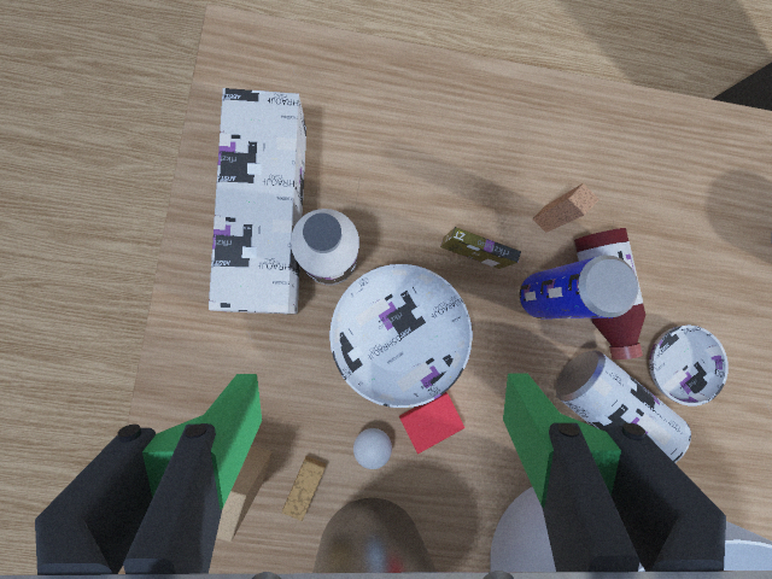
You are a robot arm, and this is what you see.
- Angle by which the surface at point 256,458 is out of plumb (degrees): 0°
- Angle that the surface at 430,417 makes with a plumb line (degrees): 90°
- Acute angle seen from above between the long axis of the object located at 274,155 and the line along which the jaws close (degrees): 88°
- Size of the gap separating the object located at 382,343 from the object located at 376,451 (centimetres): 3.1 cm
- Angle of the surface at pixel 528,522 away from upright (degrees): 12°
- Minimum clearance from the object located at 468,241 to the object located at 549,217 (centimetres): 5.9 cm
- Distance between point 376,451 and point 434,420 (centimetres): 7.2 cm
